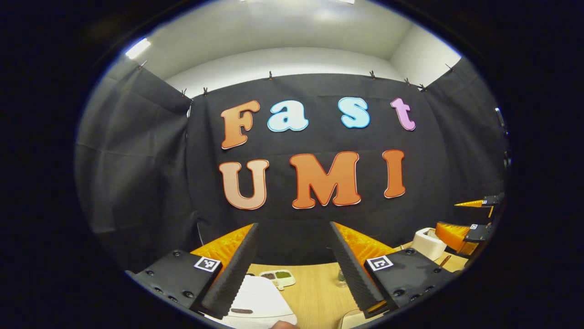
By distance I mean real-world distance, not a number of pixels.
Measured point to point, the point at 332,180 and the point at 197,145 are 0.927 m apart.
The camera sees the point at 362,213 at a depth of 0.645 m.
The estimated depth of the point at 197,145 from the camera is 0.877 m.
